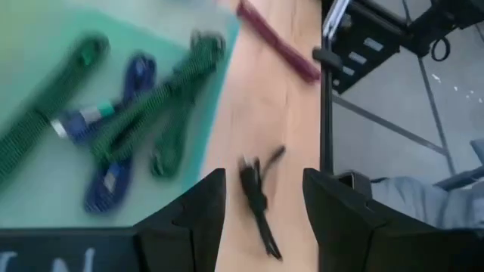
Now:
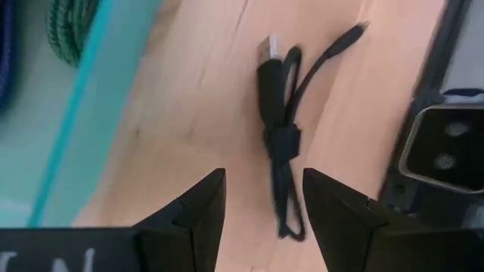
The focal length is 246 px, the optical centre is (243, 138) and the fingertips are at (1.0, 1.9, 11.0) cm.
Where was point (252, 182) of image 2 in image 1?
[244, 230]
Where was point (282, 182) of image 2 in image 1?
[262, 224]
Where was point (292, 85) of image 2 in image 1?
[258, 175]
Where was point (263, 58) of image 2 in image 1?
[242, 167]
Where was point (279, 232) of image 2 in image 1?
[266, 251]
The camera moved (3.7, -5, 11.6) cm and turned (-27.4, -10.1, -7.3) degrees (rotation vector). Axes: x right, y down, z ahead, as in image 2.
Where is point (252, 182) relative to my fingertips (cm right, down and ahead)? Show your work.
Match in image 1: (244, 230)
Lens distortion: small
With the camera's turn undone = (244, 230) rotated by (27.4, 10.1, 7.3) degrees = (283, 111)
Parallax in y = 111 - 182 = -71 px
Pixels from centre = 111 - 138 = -27 px
Depth = (focal length * move down - pixels from centre * move ahead) / parallax = (246 * (-5) - (-27) * 11.6) / (-71) = (-1230 - (-313.2)) / (-71) = -916.8 / (-71) = 12.9 cm
Right of the camera = (x - centre x) * depth / focal length = (252 - 243) * 12.9 / 246 = 0.5 cm
Down from the camera = (y - centre y) * depth / focal length = (182 - 138) * 12.9 / 246 = 2.3 cm
From the fingertips = (right, down, depth) - fingertips = (0.5, 2.3, 12.9) - (1.0, 1.9, 11.0) = (-0.5, 0.4, 1.9) cm
Between the fingers? no
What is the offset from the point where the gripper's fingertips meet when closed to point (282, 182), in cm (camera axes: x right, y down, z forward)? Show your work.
Match in image 1: (262, 224)
Lens distortion: small
With the camera's turn undone = (262, 224) rotated by (27.4, 10.1, 7.3) degrees = (302, 108)
Parallax in y = 108 - 182 = -74 px
Pixels from centre = 108 - 138 = -30 px
Depth = (focal length * move down - pixels from centre * move ahead) / parallax = (246 * (-5) - (-30) * 11.6) / (-74) = (-1230 - (-348)) / (-74) = -882 / (-74) = 11.9 cm
Right of the camera = (x - centre x) * depth / focal length = (282 - 243) * 11.9 / 246 = 1.9 cm
Down from the camera = (y - centre y) * depth / focal length = (182 - 138) * 11.9 / 246 = 2.1 cm
From the fingertips = (right, down, depth) - fingertips = (1.9, 2.1, 11.9) - (1.0, 1.9, 11.0) = (0.9, 0.2, 0.9) cm
Between the fingers? maybe
